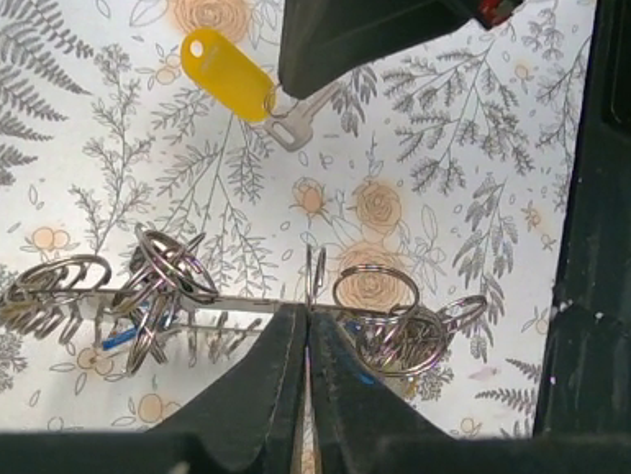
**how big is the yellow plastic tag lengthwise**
Approx. 0.045 metres.

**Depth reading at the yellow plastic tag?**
Approx. 0.250 metres.

